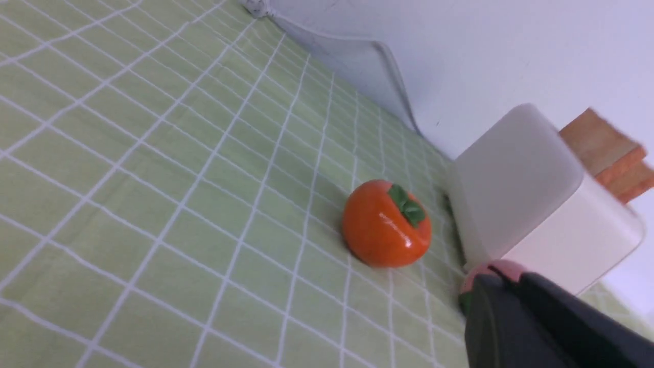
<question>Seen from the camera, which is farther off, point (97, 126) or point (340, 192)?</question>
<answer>point (340, 192)</answer>
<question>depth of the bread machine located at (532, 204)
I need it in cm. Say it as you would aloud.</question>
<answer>forty-seven centimetres</answer>
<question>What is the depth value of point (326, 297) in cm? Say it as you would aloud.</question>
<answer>thirty-three centimetres</answer>
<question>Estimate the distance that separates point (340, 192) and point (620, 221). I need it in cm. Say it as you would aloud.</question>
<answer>twenty-eight centimetres</answer>
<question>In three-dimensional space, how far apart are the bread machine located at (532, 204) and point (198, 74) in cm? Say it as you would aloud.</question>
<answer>thirty-five centimetres</answer>
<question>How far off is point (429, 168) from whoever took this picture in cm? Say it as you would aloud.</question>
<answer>sixty-eight centimetres</answer>
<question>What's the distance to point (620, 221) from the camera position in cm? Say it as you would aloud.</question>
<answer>forty-six centimetres</answer>
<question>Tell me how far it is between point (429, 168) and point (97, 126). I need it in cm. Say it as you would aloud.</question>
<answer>forty-eight centimetres</answer>
